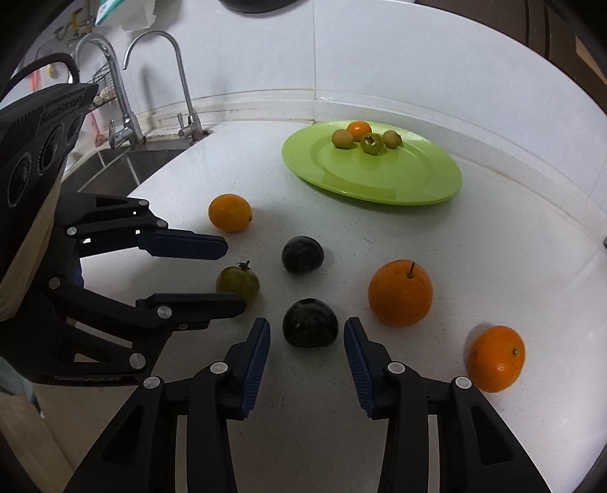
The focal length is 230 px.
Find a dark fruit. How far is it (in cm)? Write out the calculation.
Location: (308, 324)
Edges: (282, 322), (337, 322)
Span in the image = 337 - 282 = 55 px
Physical span ≈ 2.9 cm
Distance = focal length * physical span / span in the image = 230 * 2.9 / 55 = 12.1 cm
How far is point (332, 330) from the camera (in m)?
0.120
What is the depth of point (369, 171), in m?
0.245
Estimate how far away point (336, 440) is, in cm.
9.7
